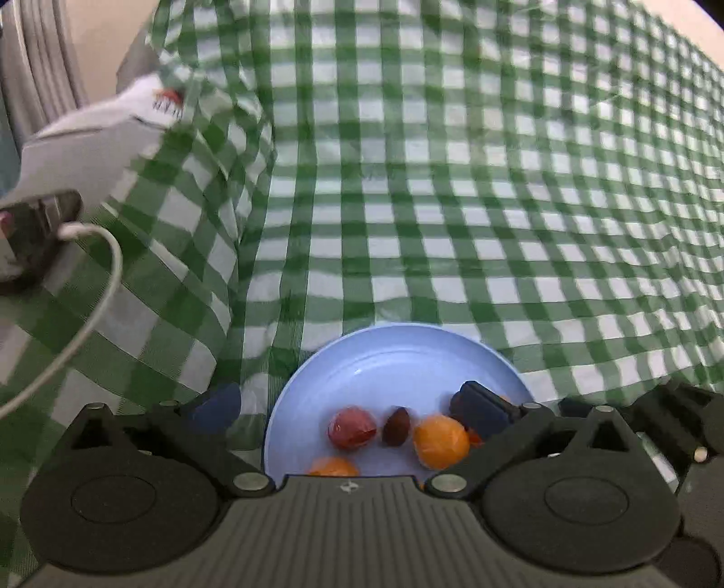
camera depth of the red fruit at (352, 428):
208 mm.
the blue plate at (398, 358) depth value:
260 mm.
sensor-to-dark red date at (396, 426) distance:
212 mm.
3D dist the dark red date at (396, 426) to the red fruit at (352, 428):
30 mm.
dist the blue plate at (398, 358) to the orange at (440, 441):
80 mm.
